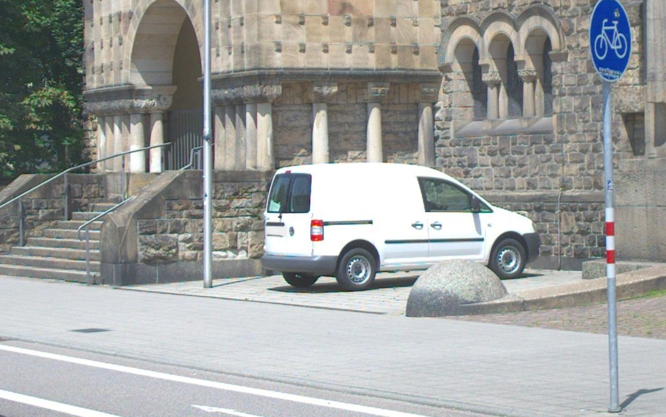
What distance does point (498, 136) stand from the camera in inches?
1328

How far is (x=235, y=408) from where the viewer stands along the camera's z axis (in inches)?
601

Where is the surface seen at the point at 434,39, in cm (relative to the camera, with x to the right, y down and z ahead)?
(177, -290, 3451)

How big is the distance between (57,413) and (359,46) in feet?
64.5

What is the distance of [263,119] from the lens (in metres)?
33.8

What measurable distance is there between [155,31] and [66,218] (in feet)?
13.2

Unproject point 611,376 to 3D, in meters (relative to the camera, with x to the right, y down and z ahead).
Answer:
(2.42, 1.44, 17.29)

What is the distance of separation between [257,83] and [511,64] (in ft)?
14.1

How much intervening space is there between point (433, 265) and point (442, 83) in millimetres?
6263

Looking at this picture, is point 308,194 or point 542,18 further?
point 542,18

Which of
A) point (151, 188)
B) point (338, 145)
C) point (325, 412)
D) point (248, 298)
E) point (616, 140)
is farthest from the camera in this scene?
point (151, 188)

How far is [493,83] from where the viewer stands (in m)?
34.7

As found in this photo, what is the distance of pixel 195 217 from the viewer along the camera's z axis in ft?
106

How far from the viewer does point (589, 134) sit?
1245 inches

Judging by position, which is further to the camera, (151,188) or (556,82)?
(151,188)

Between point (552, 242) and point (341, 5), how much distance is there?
20.0 feet

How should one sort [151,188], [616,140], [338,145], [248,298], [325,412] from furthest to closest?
1. [151,188]
2. [338,145]
3. [616,140]
4. [248,298]
5. [325,412]

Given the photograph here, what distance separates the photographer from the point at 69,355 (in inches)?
814

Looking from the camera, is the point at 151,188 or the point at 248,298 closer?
the point at 248,298

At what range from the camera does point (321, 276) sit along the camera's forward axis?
2973cm

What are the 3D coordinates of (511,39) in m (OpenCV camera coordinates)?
(3.00, -2.81, 33.32)

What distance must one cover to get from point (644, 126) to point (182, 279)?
25.6 ft

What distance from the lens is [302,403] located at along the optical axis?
15.8m
